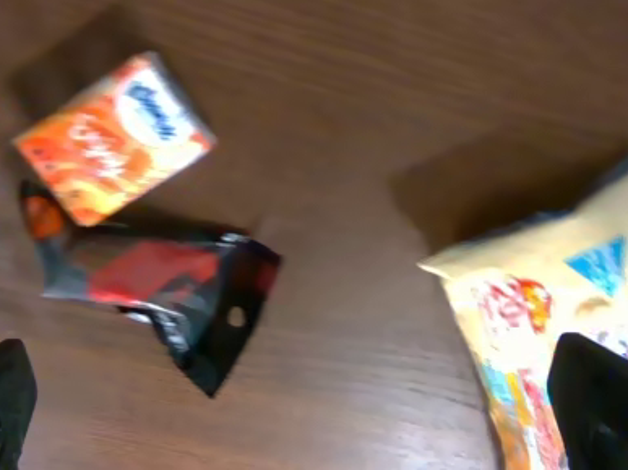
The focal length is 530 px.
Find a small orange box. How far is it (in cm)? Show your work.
Position in the image: (112, 138)
Edge pixels: (50, 187), (184, 94)
Size in the image = √((184 - 50)² + (187 - 94)²) = 163 px
True size ≈ 7.6 cm
Depth = focal length × true size / size in the image = 530 × 7.6 / 163 = 24.7 cm
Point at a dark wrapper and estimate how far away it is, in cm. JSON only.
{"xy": [156, 284], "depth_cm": 25.5}
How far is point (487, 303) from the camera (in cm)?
25.7
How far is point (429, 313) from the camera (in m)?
0.299
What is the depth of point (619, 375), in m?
0.076
